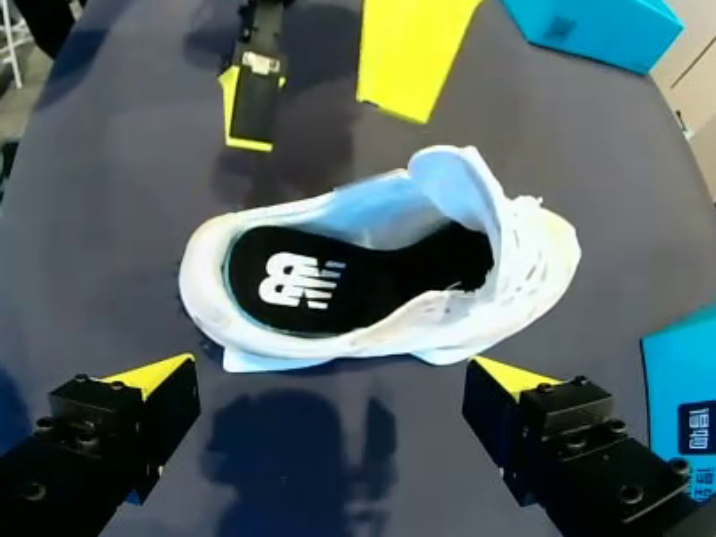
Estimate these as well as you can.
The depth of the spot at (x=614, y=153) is 15 in.
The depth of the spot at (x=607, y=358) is 12 in.
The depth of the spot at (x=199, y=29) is 13 in.
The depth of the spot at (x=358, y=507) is 9 in.
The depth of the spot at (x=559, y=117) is 15 in.
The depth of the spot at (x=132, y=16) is 13 in.
